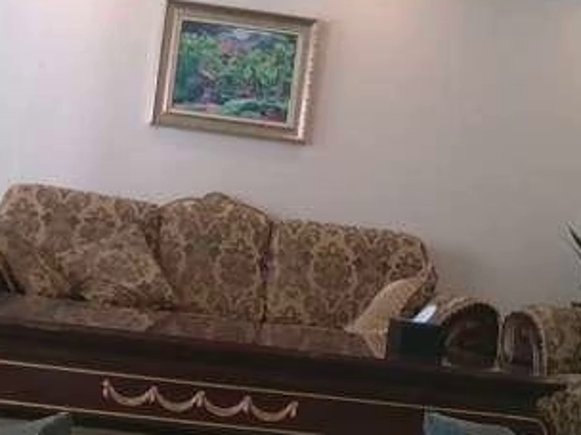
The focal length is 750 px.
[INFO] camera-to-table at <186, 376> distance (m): 1.70
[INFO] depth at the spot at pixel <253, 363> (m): 1.72
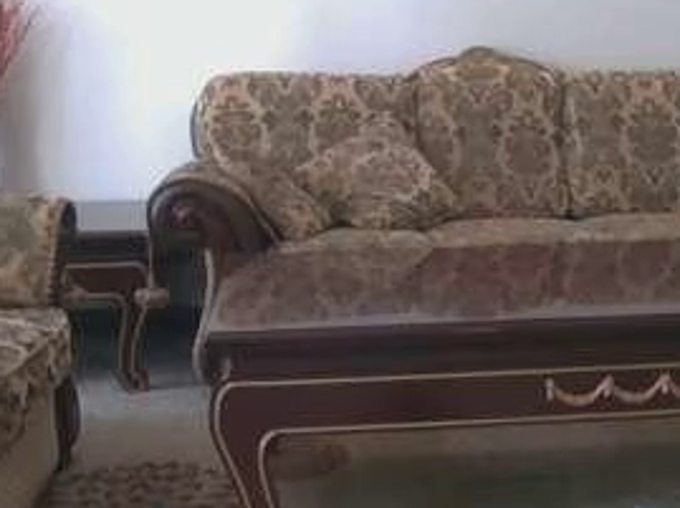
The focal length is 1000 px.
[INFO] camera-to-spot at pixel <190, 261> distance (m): 3.53
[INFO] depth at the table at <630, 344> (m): 1.81
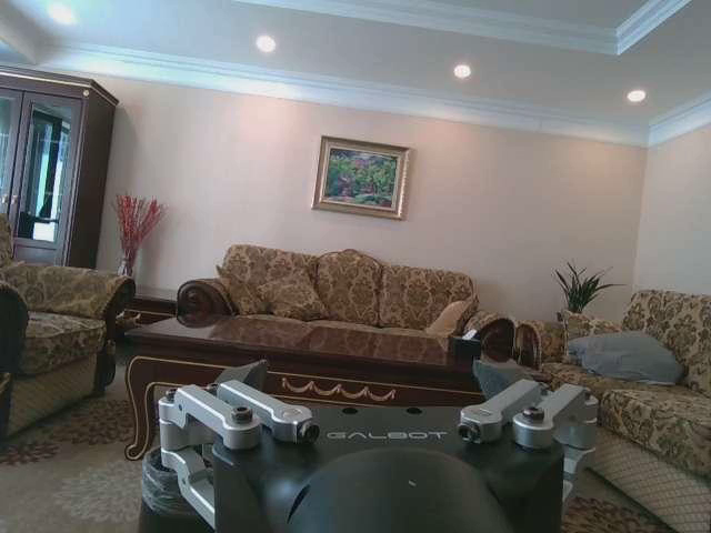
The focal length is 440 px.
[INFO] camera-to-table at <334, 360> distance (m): 1.71
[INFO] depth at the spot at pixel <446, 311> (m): 3.32
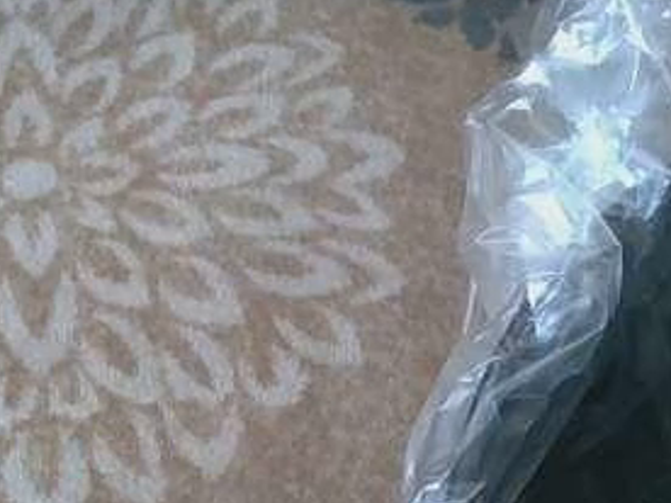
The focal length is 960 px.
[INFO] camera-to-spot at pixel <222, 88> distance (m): 0.65
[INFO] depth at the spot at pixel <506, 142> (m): 0.19
